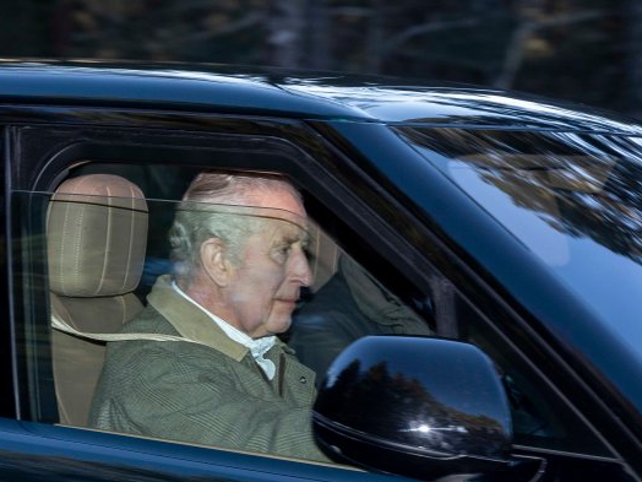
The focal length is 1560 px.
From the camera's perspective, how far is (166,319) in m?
2.81

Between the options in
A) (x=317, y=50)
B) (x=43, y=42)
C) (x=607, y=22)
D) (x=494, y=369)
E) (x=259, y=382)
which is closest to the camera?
(x=494, y=369)

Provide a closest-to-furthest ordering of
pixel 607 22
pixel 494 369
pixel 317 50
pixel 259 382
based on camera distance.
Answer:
1. pixel 494 369
2. pixel 259 382
3. pixel 317 50
4. pixel 607 22

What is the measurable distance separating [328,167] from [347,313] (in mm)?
454

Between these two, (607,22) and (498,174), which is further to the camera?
(607,22)

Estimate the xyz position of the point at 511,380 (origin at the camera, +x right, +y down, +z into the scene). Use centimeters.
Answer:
(27, 20, 225)

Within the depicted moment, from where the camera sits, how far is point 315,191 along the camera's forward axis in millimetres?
2444

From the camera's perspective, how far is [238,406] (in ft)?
8.56

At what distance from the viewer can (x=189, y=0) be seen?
44.2 feet

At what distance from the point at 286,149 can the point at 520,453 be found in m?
0.61

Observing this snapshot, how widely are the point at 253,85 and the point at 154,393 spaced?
1.80 feet

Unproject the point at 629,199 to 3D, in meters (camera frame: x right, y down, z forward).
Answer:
(0.50, -0.07, 2.58)

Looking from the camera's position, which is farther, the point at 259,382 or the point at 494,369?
the point at 259,382

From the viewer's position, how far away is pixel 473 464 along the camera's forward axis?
209 cm

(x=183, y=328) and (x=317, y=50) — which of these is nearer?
(x=183, y=328)

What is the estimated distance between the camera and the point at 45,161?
263cm

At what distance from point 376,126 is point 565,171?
372 mm

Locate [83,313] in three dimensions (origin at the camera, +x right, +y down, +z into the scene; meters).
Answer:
(-0.43, 0.13, 2.79)

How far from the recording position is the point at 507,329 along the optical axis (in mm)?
2234

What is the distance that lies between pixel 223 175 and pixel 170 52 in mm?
10540

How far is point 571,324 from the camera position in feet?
7.19

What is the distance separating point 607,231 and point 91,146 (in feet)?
2.82

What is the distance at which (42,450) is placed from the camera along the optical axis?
2443 mm
